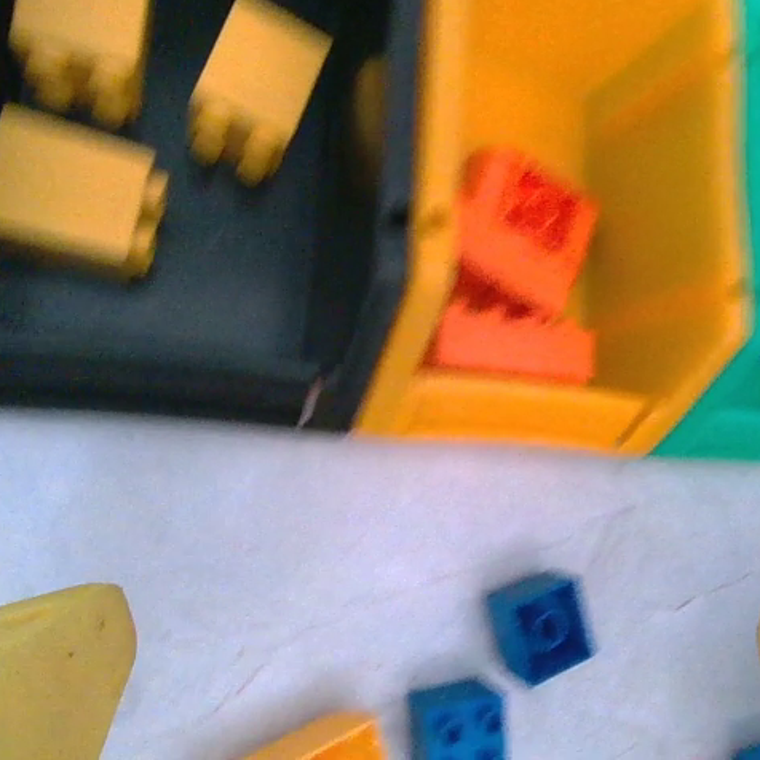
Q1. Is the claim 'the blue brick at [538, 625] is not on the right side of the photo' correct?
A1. no

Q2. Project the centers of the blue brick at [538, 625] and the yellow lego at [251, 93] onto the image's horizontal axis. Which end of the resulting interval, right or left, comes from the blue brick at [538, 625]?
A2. right

